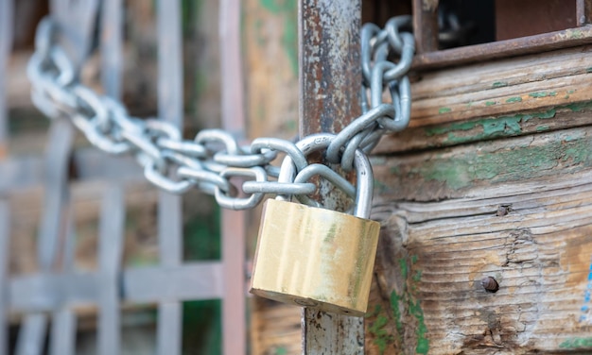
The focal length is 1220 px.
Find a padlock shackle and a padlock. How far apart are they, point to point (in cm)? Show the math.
Padlock shackle: pixel (357, 165), depth ~ 54.5 cm
Padlock: pixel (318, 246), depth ~ 51.2 cm
Offset in the image plane ~ 3.9 cm
Depth offset = 54.5 - 51.2 = 3.3 cm
Total distance = sqrt(offset in the image plane**2 + depth offset**2) = sqrt(3.9**2 + 3.3**2) = 5.1 cm
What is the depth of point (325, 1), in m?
0.57
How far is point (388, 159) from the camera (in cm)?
60.3
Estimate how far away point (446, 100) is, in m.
0.58
